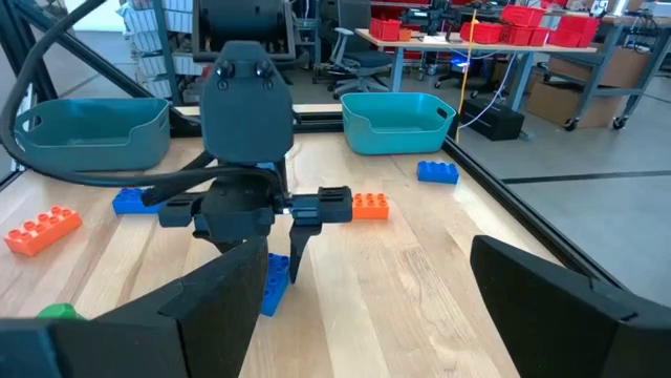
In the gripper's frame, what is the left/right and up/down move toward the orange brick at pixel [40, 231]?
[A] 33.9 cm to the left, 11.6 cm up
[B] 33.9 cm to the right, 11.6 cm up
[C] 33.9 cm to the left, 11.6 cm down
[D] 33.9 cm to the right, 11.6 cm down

C

